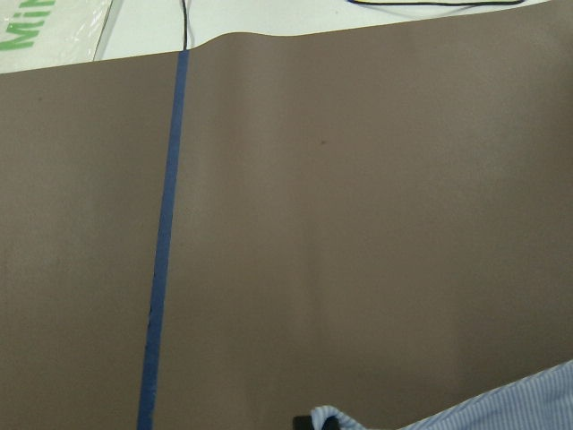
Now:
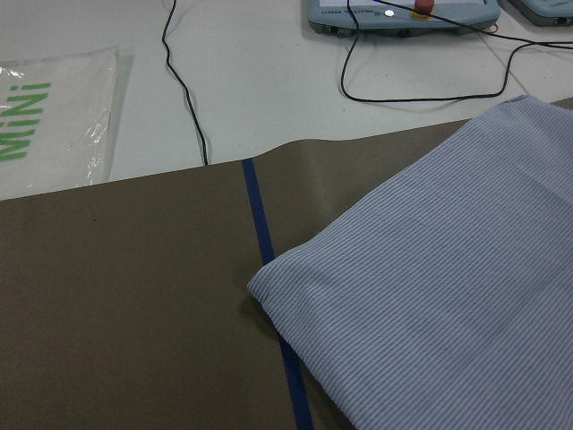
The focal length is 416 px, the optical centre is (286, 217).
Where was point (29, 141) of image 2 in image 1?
[37, 32]
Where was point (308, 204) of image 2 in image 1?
[225, 98]
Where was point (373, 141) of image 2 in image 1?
[313, 39]
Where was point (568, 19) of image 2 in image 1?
out of view
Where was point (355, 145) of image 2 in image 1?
[292, 42]
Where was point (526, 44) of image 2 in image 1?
out of view
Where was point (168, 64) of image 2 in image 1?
out of view
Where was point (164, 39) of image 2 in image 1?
out of view
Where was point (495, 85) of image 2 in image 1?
out of view
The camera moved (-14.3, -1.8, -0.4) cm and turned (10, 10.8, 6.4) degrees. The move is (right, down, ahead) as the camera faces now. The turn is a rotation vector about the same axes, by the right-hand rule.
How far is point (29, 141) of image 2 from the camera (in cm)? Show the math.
Match in image 1: (37, 32)
Lens distortion: small
With the camera's turn undone = (37, 32) rotated by (-10, -10.8, -6.4) degrees = (-83, 128)
Parallax in x = -83 − 29 = -112 px
Pixels from centre = -83 − 286 = -369 px
Depth = (focal length × move right − pixels from centre × move ahead) ÷ parallax = (416 × (-14.3) − (-369) × (-0.4)) ÷ (-112) = (-5948.8 − 147.6) ÷ (-112) = -6096.4 ÷ (-112) = 54.4 cm
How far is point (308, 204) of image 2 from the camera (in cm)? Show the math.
Match in image 1: (225, 98)
Lens distortion: small
With the camera's turn undone = (225, 98) rotated by (-10, -10.8, -6.4) degrees = (136, 182)
Parallax in x = 136 − 308 = -172 px
Pixels from centre = 136 − 286 = -150 px
Depth = (focal length × move right − pixels from centre × move ahead) ÷ parallax = (416 × (-14.3) − (-150) × (-0.4)) ÷ (-172) = (-5948.8 − 60) ÷ (-172) = -6008.8 ÷ (-172) = 34.9 cm
